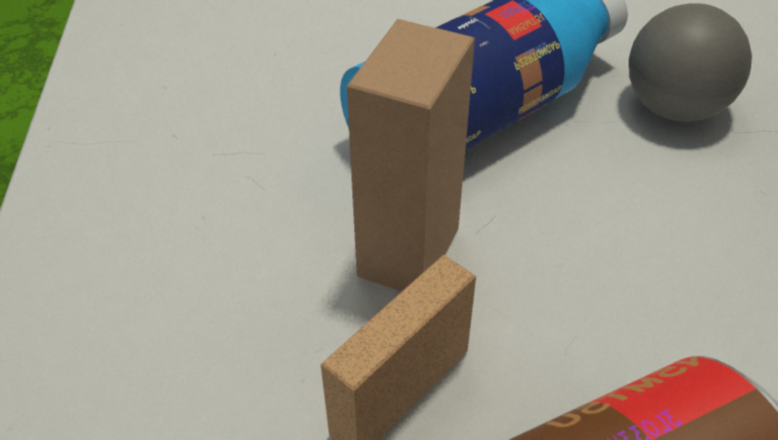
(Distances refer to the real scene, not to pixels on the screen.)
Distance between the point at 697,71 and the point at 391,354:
21 cm
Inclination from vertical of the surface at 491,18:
89°
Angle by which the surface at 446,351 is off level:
90°
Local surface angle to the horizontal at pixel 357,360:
0°
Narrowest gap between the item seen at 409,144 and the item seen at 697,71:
11 cm
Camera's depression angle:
48°
